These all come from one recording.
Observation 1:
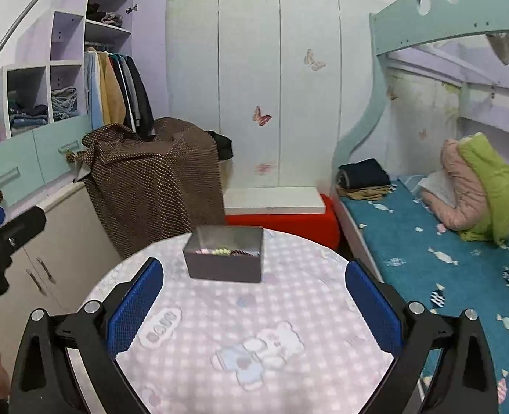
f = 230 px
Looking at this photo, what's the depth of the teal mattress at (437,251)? approximately 797 mm
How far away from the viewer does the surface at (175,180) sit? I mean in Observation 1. approximately 806 mm
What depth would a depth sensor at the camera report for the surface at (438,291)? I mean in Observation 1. approximately 608 mm
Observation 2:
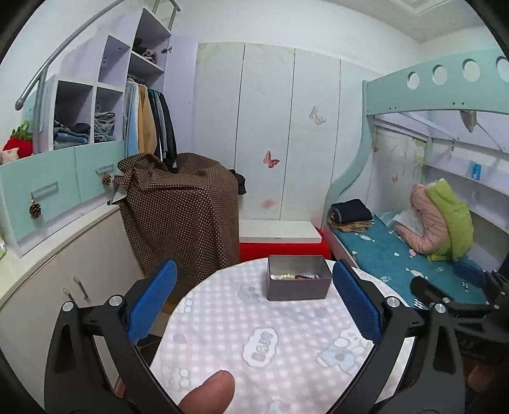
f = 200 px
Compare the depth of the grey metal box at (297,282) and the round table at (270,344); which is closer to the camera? the round table
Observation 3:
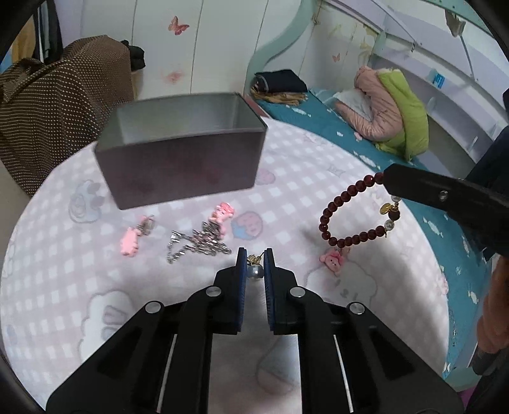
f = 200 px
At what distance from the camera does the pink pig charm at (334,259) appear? approximately 162 mm
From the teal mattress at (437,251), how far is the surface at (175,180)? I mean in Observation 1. approximately 1200 mm
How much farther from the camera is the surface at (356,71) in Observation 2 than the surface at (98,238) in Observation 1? 313 mm
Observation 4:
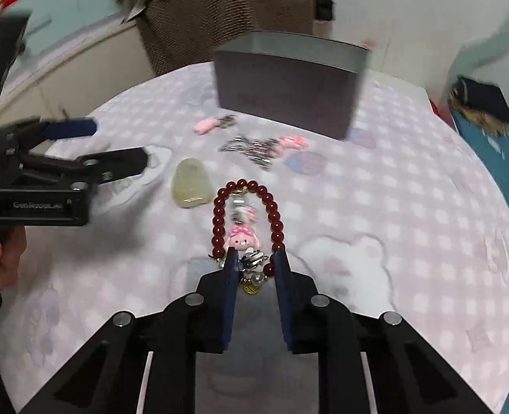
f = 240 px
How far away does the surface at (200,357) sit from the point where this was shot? approximately 108 mm
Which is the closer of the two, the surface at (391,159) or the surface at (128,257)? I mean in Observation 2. the surface at (128,257)
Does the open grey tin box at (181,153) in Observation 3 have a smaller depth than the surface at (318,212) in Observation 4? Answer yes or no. yes
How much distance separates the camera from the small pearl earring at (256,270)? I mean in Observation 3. approximately 123 mm
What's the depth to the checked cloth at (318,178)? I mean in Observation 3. approximately 233 mm
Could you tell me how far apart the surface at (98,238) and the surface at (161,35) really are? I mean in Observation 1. approximately 1292 mm
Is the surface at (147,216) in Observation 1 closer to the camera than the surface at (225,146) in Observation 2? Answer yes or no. yes
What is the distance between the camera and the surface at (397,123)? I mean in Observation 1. approximately 1303 mm
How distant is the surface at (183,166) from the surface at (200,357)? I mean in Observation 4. approximately 145 mm
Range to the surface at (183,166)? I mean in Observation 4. approximately 191 mm
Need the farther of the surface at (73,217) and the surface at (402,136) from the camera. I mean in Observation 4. the surface at (402,136)
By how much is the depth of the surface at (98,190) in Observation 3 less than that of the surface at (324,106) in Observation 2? 1179 mm
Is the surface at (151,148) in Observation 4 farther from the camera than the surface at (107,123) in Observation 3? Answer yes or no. yes
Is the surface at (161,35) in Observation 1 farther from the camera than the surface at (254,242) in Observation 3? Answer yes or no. yes
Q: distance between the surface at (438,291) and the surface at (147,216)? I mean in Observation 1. approximately 1213 mm
